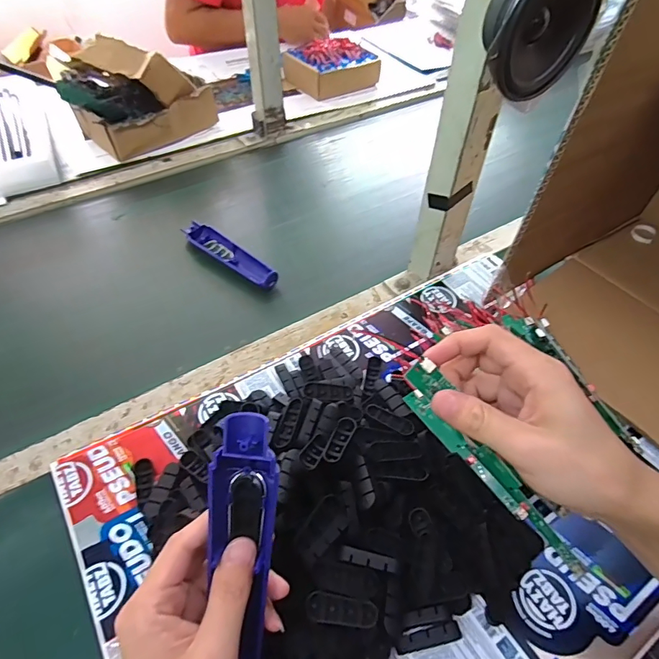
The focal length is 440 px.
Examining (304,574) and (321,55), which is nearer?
(304,574)

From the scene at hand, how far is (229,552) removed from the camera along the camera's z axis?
26.2 cm

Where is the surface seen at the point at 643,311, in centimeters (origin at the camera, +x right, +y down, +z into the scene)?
(38.8, -2.3, 54.7)

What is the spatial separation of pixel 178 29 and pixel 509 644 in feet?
4.125

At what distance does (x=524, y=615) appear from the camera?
0.338 m

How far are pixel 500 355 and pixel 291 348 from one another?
282mm

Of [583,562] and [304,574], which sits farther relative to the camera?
[583,562]

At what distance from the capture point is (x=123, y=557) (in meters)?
0.363

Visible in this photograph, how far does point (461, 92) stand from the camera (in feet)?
1.331

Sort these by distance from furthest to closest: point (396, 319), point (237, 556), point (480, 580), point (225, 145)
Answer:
point (225, 145)
point (396, 319)
point (480, 580)
point (237, 556)

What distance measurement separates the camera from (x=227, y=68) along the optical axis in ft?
3.369

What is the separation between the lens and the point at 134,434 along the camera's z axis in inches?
16.78

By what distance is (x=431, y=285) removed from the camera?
564mm

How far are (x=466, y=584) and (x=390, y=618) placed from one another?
2.76 inches

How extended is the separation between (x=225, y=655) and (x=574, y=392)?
9.43 inches

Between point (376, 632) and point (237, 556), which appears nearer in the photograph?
point (237, 556)

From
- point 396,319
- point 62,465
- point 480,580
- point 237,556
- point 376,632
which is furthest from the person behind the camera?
point 396,319

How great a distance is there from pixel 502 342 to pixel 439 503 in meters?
0.170

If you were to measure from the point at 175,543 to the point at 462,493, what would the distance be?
23.5 cm

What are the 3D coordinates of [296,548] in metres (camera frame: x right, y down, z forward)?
(-0.024, 0.160, 0.324)

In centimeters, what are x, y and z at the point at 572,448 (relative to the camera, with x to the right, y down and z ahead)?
(13.4, 6.6, 24.4)

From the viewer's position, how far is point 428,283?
56.8cm

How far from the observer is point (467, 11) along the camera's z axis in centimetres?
36.9
